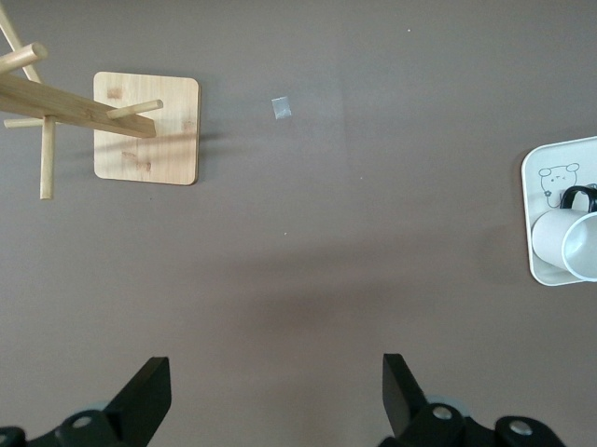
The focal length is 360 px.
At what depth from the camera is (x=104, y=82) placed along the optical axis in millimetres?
541

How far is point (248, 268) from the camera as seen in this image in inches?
22.95

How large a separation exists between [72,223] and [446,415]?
63.8 centimetres

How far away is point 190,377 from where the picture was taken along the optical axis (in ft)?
2.02

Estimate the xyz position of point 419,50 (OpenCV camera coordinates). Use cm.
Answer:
(17.2, -25.9, 52.5)

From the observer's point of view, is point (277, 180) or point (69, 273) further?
point (69, 273)

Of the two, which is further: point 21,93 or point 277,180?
point 277,180

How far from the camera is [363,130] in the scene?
0.54 meters

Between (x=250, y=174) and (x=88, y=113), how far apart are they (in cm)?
23.5

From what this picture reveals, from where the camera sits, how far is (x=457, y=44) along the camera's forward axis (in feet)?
1.71

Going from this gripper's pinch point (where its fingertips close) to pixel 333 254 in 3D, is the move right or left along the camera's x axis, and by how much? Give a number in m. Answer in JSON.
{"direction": "right", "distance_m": 0.061}

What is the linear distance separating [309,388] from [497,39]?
0.62m

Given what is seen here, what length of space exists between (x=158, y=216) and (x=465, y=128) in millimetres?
495

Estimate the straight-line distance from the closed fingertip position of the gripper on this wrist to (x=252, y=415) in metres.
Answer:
0.53

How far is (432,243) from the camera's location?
565 mm

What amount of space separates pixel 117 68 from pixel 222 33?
17.0cm

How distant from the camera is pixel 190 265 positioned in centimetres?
58.6

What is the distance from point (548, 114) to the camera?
0.53 m

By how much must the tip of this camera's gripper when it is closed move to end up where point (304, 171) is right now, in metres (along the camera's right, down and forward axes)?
(0.015, -0.148, 0.392)

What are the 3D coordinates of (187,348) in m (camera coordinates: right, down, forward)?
(-0.193, 0.205, 0.607)

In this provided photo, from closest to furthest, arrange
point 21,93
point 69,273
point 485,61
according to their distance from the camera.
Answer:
1. point 21,93
2. point 485,61
3. point 69,273

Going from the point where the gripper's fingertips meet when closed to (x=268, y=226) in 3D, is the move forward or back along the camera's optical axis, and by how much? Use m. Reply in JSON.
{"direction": "forward", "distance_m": 0.407}

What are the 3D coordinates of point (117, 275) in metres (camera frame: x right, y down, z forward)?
(-0.305, 0.079, 0.594)

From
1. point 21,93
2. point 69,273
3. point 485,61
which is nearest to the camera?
point 21,93

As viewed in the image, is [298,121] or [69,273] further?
[69,273]

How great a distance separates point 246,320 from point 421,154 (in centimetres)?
38.3

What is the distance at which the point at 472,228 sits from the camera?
0.56 metres
